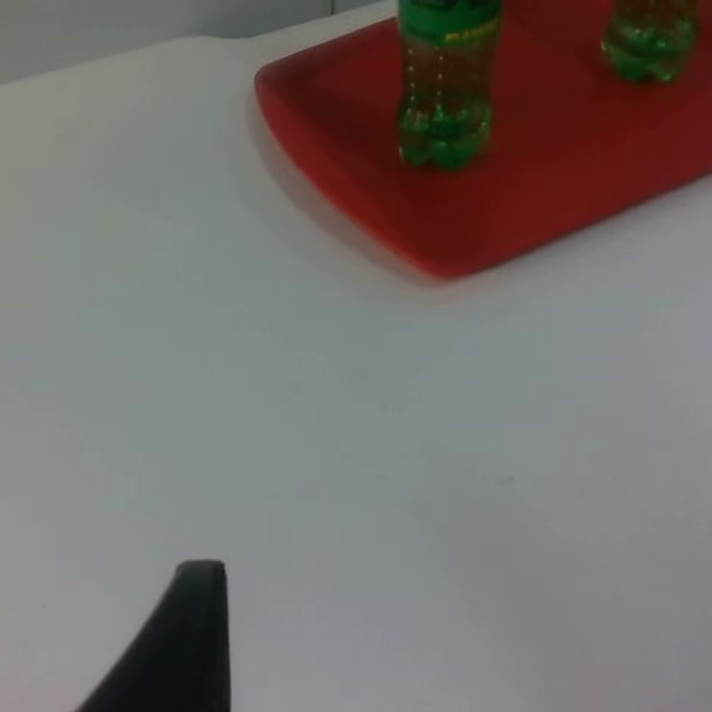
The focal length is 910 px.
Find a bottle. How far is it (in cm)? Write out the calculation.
Position in the image: (450, 36)
Edge pixels: (404, 83), (490, 84)
Span in the image = sqrt((490 - 404)**2 + (84 - 83)**2) = 86 px
Physical span ~ 5.3 cm
Depth = focal length * physical span / span in the image = 910 * 5.3 / 86 = 56.1 cm
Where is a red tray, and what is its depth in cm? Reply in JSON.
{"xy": [589, 144], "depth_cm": 61.1}
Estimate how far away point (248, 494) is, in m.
0.465
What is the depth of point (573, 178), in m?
0.591
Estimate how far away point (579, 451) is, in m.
0.464
